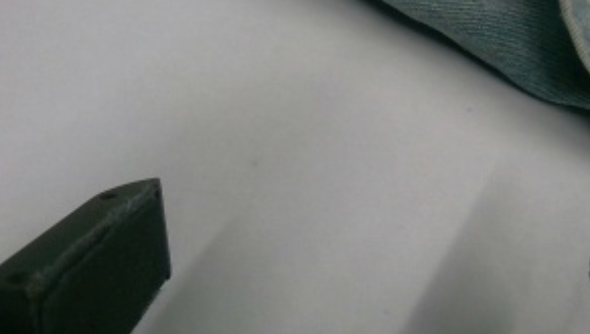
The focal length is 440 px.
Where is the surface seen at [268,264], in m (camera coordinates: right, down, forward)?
(-0.007, 0.025, 0.115)

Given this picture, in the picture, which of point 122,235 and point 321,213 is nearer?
point 122,235

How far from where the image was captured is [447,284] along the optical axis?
0.12 meters

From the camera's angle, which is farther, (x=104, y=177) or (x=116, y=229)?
(x=104, y=177)

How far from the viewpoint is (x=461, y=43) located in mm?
151

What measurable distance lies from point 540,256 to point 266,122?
0.09 metres

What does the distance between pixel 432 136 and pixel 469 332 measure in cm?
6.0

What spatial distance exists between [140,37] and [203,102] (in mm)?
33

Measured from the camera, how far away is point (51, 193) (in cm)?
12.0

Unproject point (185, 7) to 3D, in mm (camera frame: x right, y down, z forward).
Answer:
(-37, -55, 156)

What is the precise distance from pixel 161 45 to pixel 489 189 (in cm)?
11.4

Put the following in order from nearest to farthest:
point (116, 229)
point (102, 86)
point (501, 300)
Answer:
point (116, 229)
point (501, 300)
point (102, 86)

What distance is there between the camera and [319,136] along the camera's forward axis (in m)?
0.14

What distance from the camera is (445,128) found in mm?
140

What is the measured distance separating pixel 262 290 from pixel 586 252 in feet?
0.31

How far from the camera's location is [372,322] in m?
0.11

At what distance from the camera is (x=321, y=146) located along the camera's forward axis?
133mm

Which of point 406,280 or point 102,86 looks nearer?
point 406,280

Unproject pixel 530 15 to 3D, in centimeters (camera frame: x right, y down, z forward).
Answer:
(8.0, -5.2, 14.1)

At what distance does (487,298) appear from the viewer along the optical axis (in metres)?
0.11

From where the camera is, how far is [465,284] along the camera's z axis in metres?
0.12

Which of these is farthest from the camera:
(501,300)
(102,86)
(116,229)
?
(102,86)

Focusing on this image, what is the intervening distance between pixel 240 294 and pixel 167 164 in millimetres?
42
